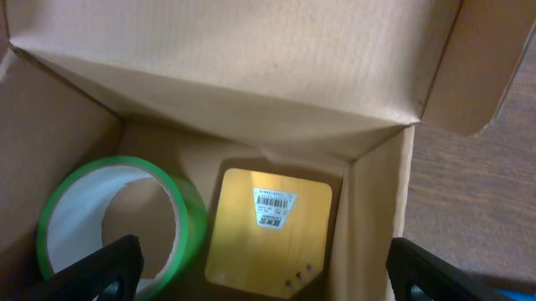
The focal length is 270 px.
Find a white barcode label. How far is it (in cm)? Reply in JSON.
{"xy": [274, 201], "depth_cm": 19.0}
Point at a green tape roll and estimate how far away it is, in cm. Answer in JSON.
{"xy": [79, 197], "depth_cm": 17.3}
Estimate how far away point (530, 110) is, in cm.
21.8
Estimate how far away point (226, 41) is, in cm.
11.3
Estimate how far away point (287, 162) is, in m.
0.211
